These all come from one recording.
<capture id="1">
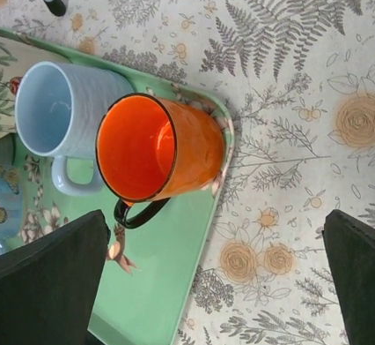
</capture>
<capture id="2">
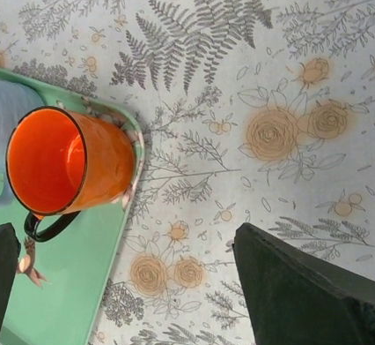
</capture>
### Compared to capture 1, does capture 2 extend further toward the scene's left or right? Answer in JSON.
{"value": "right"}

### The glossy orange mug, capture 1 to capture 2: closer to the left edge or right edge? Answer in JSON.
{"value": "left edge"}

